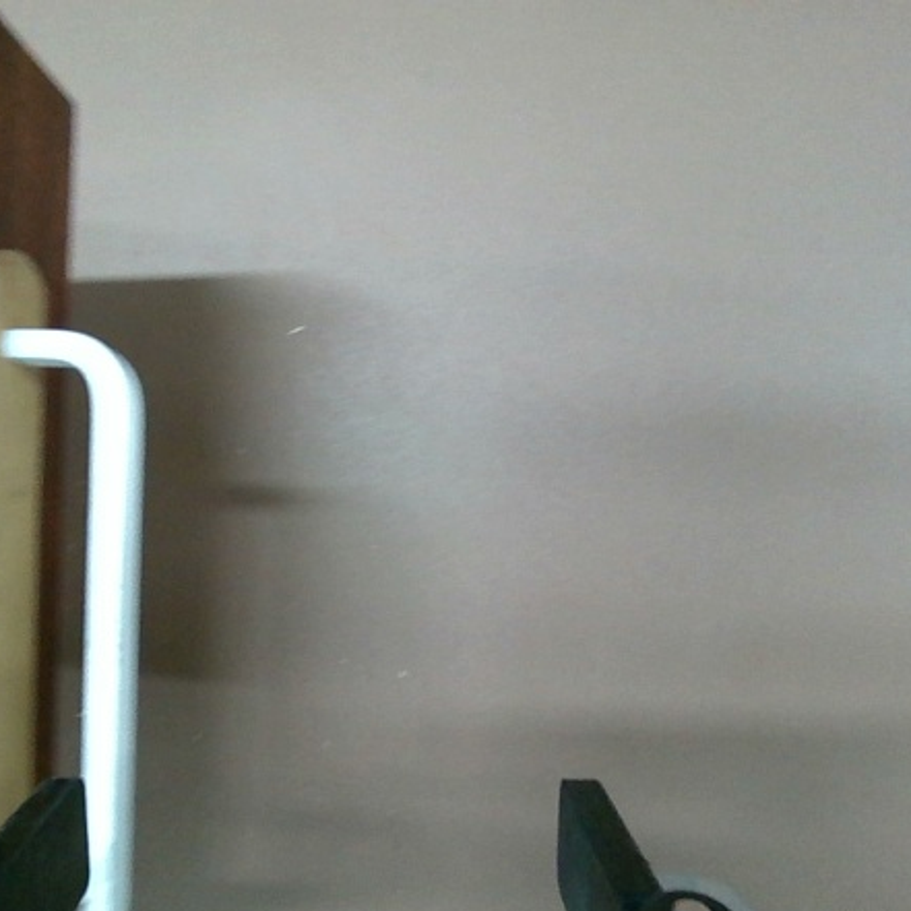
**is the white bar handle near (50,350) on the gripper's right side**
no

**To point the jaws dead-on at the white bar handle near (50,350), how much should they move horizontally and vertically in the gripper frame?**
left by 70 millimetres / up by 97 millimetres

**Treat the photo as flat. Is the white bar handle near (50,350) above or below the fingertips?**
above

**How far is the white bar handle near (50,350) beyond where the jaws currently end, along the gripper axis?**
41 millimetres

